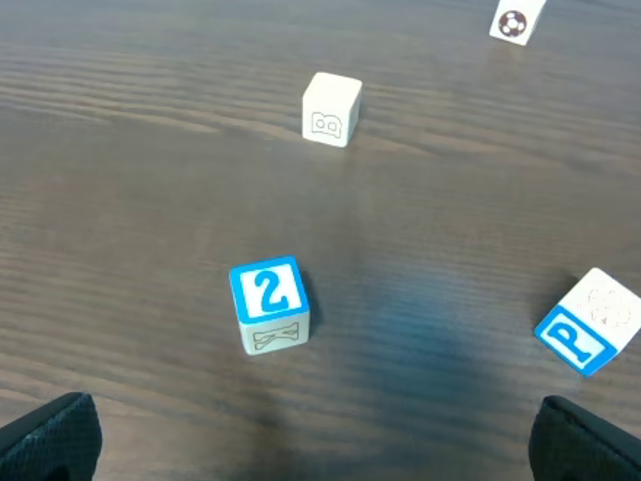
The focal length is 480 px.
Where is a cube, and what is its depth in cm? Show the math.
Pixel: (596, 318)
Edge pixels: (562, 357), (624, 287)
Apparent span = √((624 − 562)² + (357 − 287)²) = 94 px
Physical span ≈ 4.1 cm
Depth = focal length × physical span ÷ apparent span = 480 × 4.1 ÷ 94 = 20.9 cm
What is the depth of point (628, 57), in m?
0.370
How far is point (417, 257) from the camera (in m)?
0.253
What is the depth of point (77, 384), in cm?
20.9
